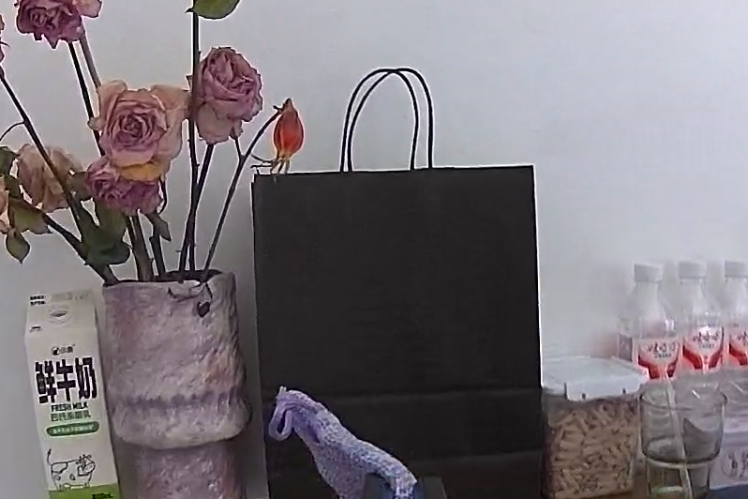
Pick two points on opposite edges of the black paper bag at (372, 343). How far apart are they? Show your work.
Real size ≈ 25.0 cm
Opposite edges: (259, 348), (538, 338)
Size in the image = √((538 - 259)² + (348 - 338)²) = 279 px
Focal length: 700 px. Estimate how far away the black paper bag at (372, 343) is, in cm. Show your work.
Depth = focal length · real size / size in the image = 700 · 25.0 / 279 = 62.7 cm
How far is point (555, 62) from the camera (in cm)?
72.2
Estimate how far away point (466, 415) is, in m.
0.634
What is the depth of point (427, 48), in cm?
70.3
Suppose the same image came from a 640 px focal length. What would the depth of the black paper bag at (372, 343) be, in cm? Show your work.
Depth = focal length · real size / size in the image = 640 · 25.0 / 279 = 57.3 cm
